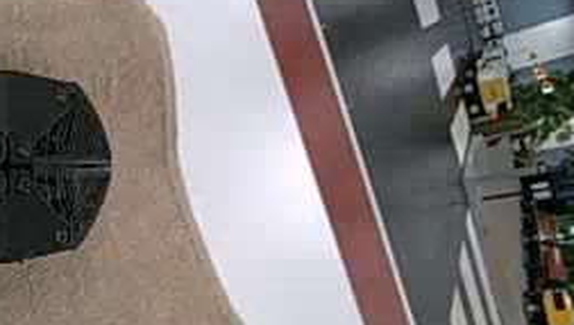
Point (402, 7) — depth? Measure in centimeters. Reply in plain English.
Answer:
Point (402, 7) is at a depth of 552.7 cm.
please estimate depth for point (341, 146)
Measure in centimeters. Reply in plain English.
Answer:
Along the camera's viewing axis, point (341, 146) is 297.4 cm out.
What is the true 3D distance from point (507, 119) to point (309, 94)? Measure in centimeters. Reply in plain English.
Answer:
The direct distance between point (507, 119) and point (309, 94) works out to 663.6 cm.
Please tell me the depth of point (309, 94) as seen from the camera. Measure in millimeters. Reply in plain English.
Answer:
Looking through the camera, point (309, 94) is about 2720 mm away.
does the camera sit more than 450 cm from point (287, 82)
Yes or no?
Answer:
No.
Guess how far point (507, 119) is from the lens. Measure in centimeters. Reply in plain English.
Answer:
Looking through the camera, point (507, 119) is about 831.0 cm away.
